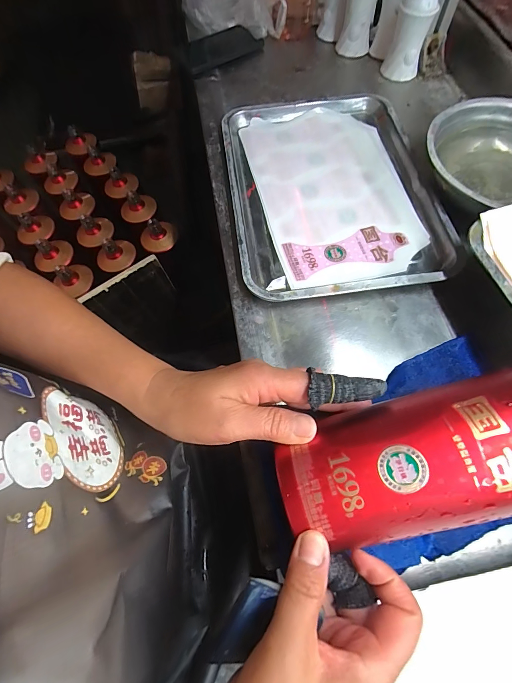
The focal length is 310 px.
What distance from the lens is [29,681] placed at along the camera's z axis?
0.127 meters

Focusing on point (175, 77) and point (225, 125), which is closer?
point (225, 125)

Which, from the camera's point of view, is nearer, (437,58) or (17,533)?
(17,533)

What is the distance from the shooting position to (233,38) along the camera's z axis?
590 mm

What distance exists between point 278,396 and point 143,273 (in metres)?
0.407

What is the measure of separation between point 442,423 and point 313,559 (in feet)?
0.353

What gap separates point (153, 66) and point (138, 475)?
90.5cm

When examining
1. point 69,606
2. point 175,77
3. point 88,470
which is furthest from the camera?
point 175,77

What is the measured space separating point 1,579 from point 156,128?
1.738 m

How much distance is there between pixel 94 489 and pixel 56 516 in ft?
0.114

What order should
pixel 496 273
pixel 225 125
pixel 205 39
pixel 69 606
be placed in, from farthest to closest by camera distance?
pixel 205 39, pixel 225 125, pixel 496 273, pixel 69 606

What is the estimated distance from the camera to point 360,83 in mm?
528

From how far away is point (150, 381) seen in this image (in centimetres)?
22.8

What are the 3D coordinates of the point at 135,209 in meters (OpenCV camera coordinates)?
(-0.267, -0.293, 0.693)

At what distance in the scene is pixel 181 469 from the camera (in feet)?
0.950

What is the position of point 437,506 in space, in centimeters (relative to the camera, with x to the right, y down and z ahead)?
(10.1, 9.2, 17.5)

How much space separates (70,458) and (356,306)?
0.305 metres

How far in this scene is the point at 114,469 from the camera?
24.8cm

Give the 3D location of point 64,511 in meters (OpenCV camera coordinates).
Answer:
(-0.116, 0.102, 0.189)

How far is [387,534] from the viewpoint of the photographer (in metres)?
0.188

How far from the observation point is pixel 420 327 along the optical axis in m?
0.346

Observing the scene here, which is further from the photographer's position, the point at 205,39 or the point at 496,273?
the point at 205,39

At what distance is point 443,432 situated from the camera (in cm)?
18.1
